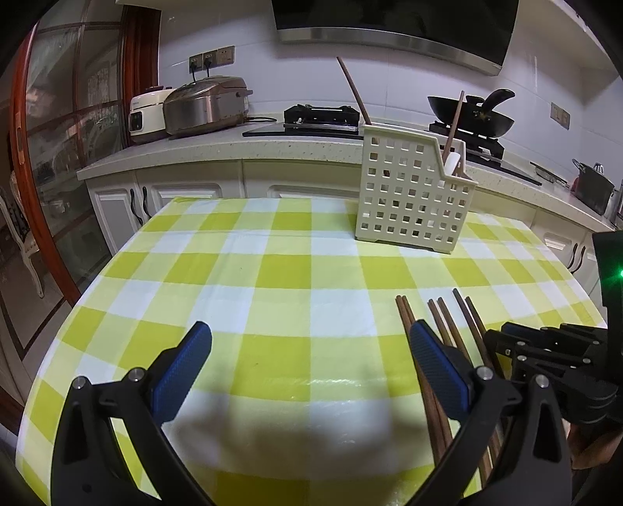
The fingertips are 6.1cm off the table.
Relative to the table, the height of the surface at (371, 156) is 11.3cm.
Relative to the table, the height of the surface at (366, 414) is 0.0cm.
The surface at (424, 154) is 12.7cm above the table.
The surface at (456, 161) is 11.8cm above the table.
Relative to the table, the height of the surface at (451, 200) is 7.6cm.
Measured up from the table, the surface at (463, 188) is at 9.6cm.
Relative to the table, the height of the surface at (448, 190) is 9.0cm.
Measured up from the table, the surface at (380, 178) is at 8.9cm.
